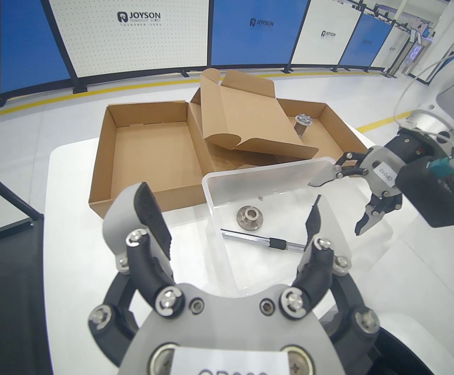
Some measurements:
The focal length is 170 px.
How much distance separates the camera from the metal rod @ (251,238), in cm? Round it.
34 centimetres

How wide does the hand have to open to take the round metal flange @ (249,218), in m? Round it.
0.06 metres

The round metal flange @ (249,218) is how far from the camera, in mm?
351 millimetres

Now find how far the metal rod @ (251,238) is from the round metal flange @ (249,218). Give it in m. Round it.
0.04 metres

